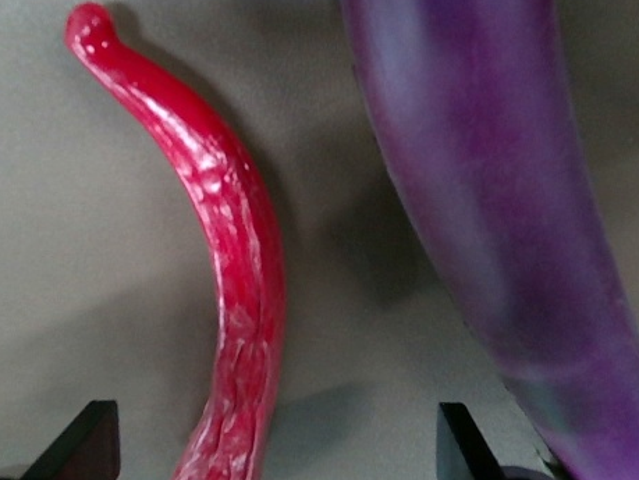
- Estimate the camera's range to the chili pepper near (227, 274).
- Close to 14.0 cm.
- camera to the spot at pixel (377, 152) distance pls
- Estimated at 13.8 cm.
- Given the spot at pixel (383, 173) and the spot at pixel (48, 464), return the one farther from the camera.
- the spot at pixel (383, 173)
- Depth-wise, the spot at pixel (369, 372) or the spot at pixel (46, 106): which comes first?
- Looks like the spot at pixel (46, 106).
